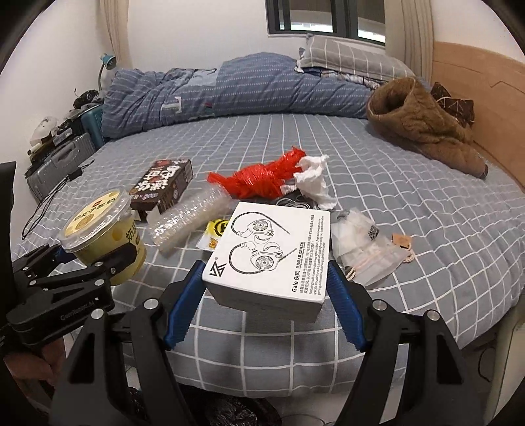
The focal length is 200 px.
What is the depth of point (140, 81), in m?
0.762
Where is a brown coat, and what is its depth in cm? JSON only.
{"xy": [403, 113], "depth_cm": 46.3}
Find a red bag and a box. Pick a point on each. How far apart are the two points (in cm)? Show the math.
Red bag: at (256, 179), depth ≈ 31.2 cm
Box: at (266, 265), depth ≈ 11.1 cm
Gap in the image plane ≈ 8.4 cm
Depth gap = 31.2 - 11.1 = 20.1 cm
Straight-line distance = √(gap in the image plane² + depth gap²) = √(8.4² + 20.1²) = 21.8 cm
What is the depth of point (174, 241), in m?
0.266
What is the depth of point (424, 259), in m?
0.221
